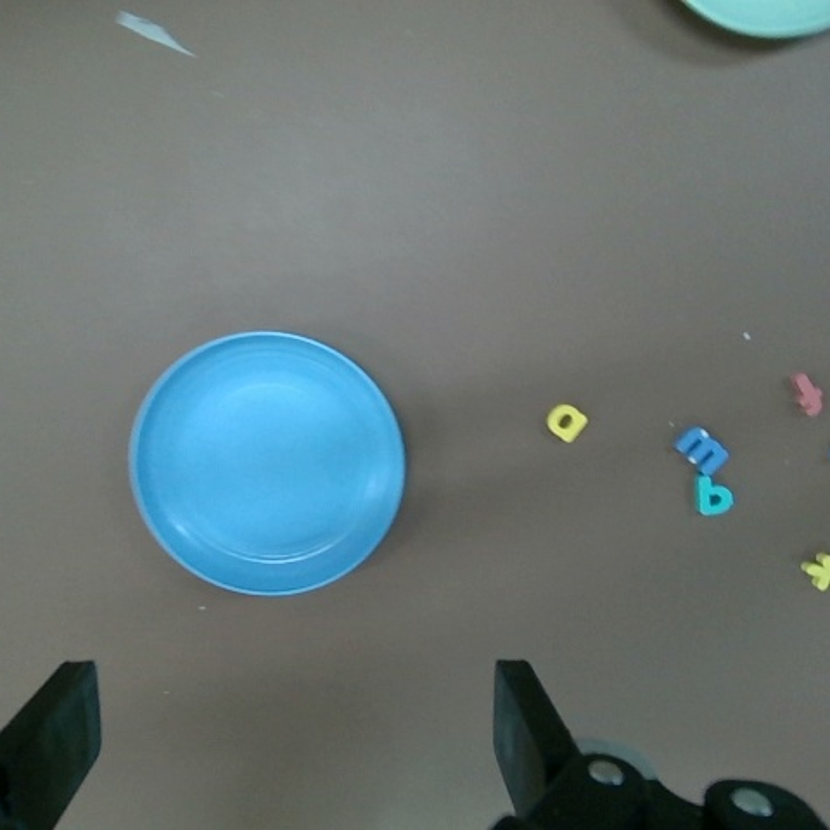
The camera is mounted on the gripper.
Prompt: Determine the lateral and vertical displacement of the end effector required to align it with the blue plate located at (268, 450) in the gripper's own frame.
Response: 4.4 centimetres left, then 1.2 centimetres up

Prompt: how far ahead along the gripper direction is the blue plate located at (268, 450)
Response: 33.9 centimetres

